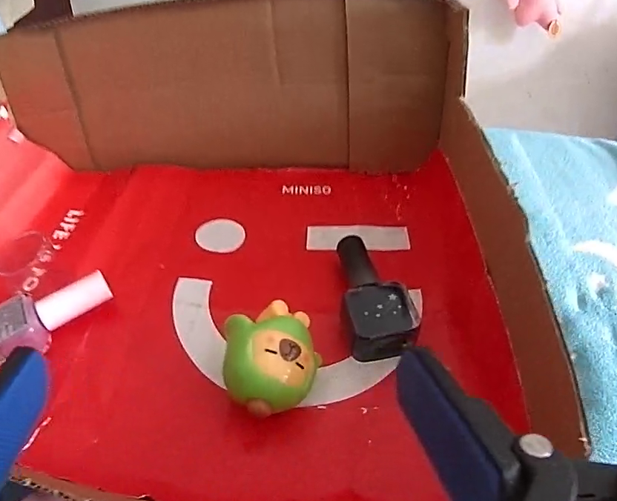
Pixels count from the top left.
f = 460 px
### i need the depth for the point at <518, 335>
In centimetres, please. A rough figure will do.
Somewhere near 18 cm.

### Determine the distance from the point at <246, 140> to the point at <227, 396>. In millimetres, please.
About 198 mm, straight-line.

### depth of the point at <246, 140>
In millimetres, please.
It's about 330 mm away.

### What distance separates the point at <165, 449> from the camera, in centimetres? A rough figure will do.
Looks like 18 cm.

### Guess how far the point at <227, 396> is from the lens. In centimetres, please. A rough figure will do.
20 cm.

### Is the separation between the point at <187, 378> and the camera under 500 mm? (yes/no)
yes

